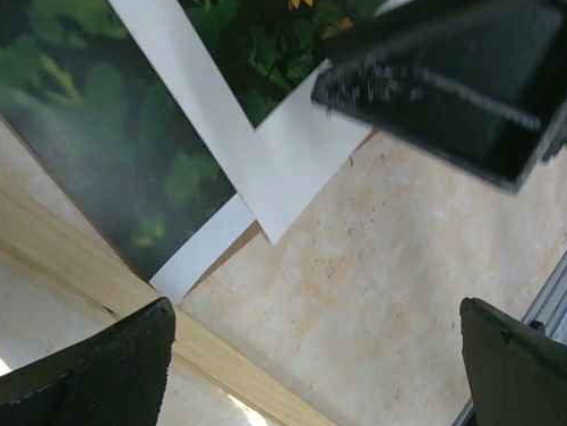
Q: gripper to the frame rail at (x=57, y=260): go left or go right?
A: left
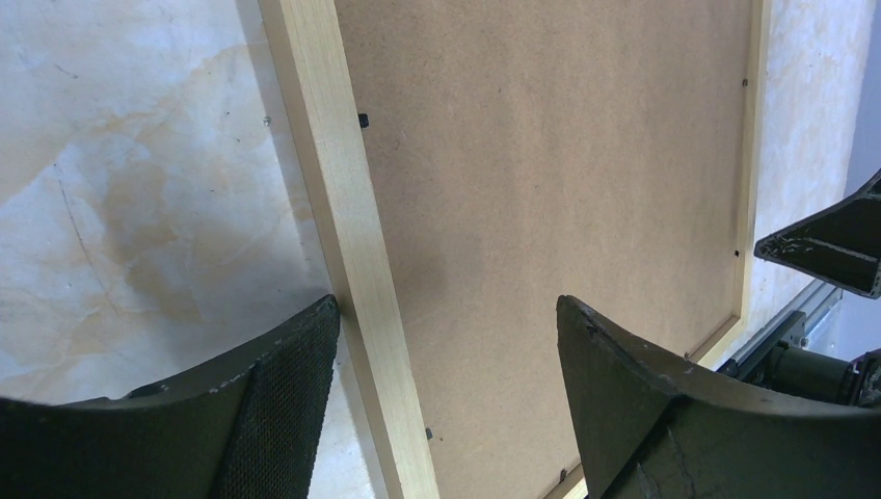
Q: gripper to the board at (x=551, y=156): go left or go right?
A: right
